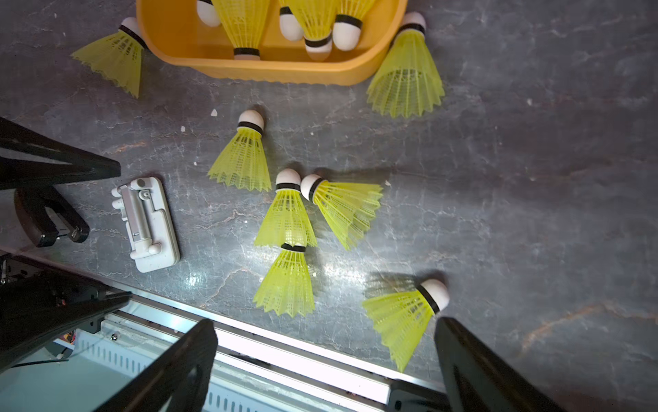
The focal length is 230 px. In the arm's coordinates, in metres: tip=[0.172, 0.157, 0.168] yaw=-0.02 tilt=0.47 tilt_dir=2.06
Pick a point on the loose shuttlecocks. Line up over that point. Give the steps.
Loose shuttlecocks: at (242, 157)
Going straight down, the gripper lands at: (362, 243)
Offset right in the picture ≈ -0.114 m
Offset up in the picture ≈ 0.085 m
Picture right, in the arm's axes = (cos(yaw), sin(yaw)) = (cos(-0.02), sin(-0.02)) = (1.000, -0.020)
Picture up, in the arm's axes = (-sin(yaw), cos(yaw)) = (0.020, 1.000)
Move = offset right × picture right + offset up × picture up = -0.114 × (1.000, -0.020) + 0.085 × (0.020, 1.000) = (-0.112, 0.087) m
Goal = tip + move = (0.172, 0.157) + (-0.112, 0.087) = (0.060, 0.244) m
Distance to move = √((-0.112)² + 0.087²) = 0.142 m
Lined up already (within 0.02 m)? 0.142 ≥ 0.02, so no
